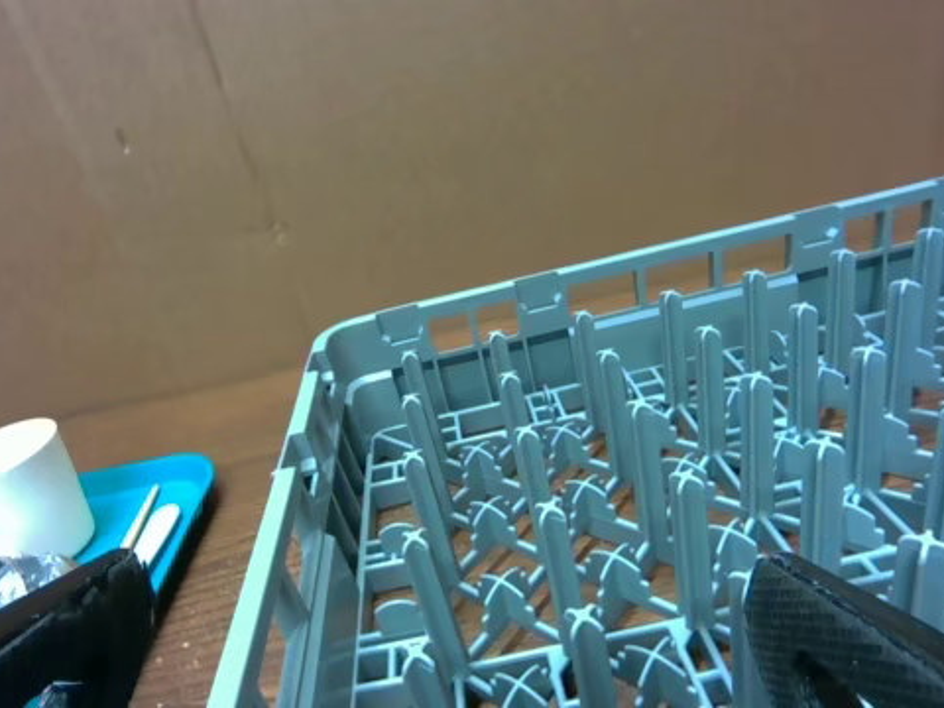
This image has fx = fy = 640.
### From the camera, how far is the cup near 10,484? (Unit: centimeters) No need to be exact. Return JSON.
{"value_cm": 39}

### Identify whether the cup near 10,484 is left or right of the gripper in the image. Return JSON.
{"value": "left"}

